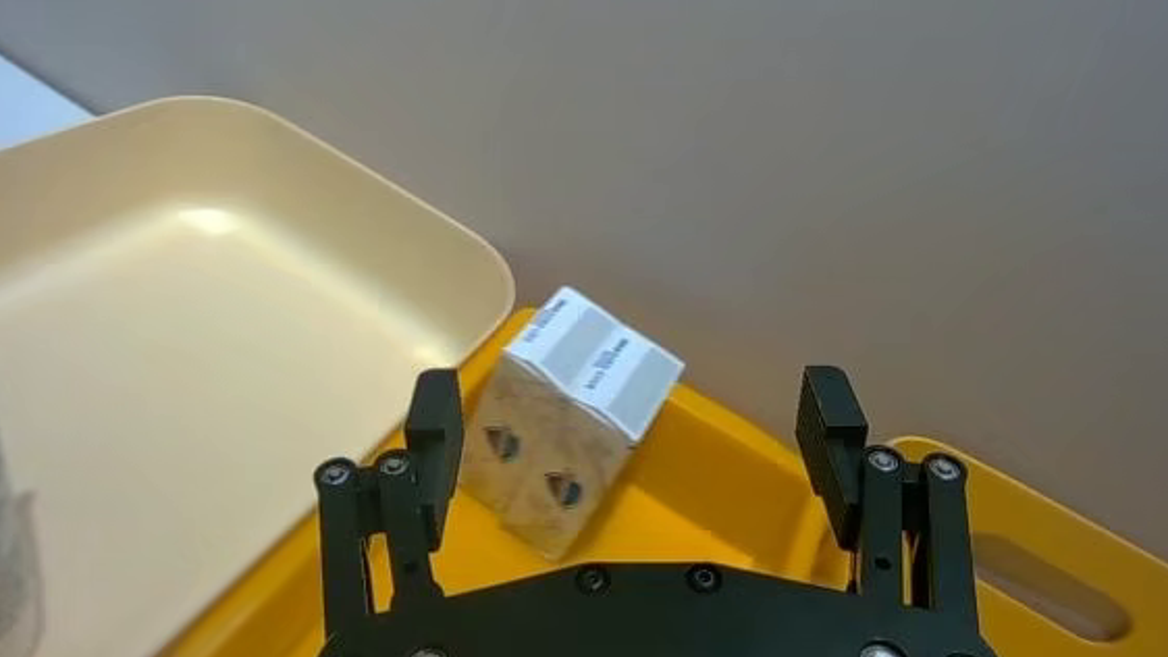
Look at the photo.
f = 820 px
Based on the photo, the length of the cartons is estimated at 11.2 cm.
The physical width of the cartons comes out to 7.1 cm.
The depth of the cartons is 34.7 cm.
